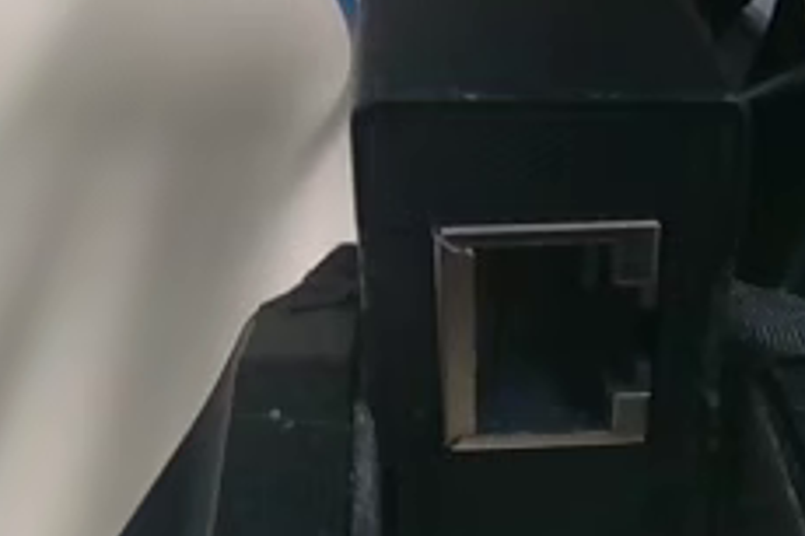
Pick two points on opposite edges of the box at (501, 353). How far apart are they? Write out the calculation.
Physical size ≈ 1.9 cm
Opposite edges: (362, 353), (715, 353)
Apparent size = 715 - 362 = 353 px
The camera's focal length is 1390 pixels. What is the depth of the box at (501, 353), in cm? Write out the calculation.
Distance = focal length · physical size / apparent size = 1390 · 1.9 / 353 = 7.5 cm
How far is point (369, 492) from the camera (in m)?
0.07
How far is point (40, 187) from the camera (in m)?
0.29
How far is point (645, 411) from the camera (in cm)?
7.6
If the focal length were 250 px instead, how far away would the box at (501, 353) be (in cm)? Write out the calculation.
Distance = focal length · physical size / apparent size = 250 · 1.9 / 353 = 1.3 cm
